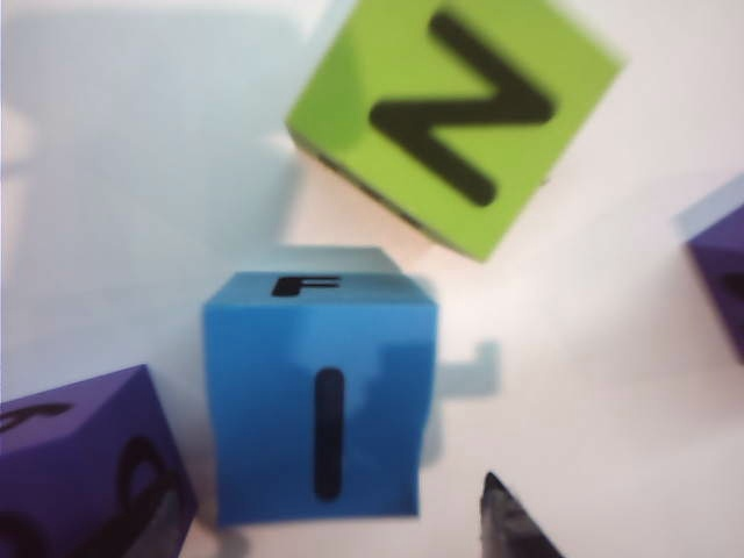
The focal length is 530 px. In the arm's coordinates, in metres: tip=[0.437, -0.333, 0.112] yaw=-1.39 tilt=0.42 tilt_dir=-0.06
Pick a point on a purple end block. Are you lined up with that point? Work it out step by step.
Purple end block: at (97, 487)
Spot straight below the gripper: (329, 441)
Offset right in the image ≈ -0.051 m
Offset up in the image ≈ -0.011 m
Image right, in the arm's axes = (cos(yaw), sin(yaw)) = (cos(-1.39), sin(-1.39)) = (0.180, -0.984)
Image up, in the arm's axes = (-sin(yaw), cos(yaw)) = (0.984, 0.180)
Move = offset right · image right + offset up · image up = -0.051 · (0.180, -0.984) + (-0.011) · (0.984, 0.180) = (-0.020, 0.048) m
Target = tip + move = (0.437, -0.333) + (-0.020, 0.048) = (0.417, -0.285) m
Length of the move = √((-0.020)² + 0.048²) = 0.052 m
Lined up (within 0.02 m)? 0.052 ≥ 0.02, so no
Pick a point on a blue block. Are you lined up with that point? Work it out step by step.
Blue block: at (321, 359)
Spot straight below the gripper: (329, 441)
Offset right in the image ≈ -0.002 m
Offset up in the image ≈ 0.019 m
Image right, in the arm's axes = (cos(yaw), sin(yaw)) = (cos(-1.39), sin(-1.39)) = (0.180, -0.984)
Image up, in the arm's axes = (-sin(yaw), cos(yaw)) = (0.984, 0.180)
Move = offset right · image right + offset up · image up = -0.002 · (0.180, -0.984) + 0.019 · (0.984, 0.180) = (0.018, 0.005) m
Target = tip + move = (0.437, -0.333) + (0.018, 0.005) = (0.455, -0.328) m
Length of the move = √(0.018² + 0.005²) = 0.019 m
Lined up (within 0.02 m)? 0.019 < 0.02, so yes
